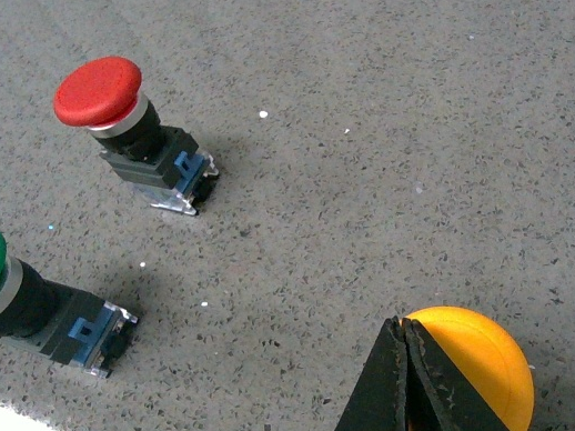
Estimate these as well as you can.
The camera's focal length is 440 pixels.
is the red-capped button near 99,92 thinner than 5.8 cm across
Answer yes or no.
Yes.
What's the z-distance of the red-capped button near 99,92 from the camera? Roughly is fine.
18 cm.
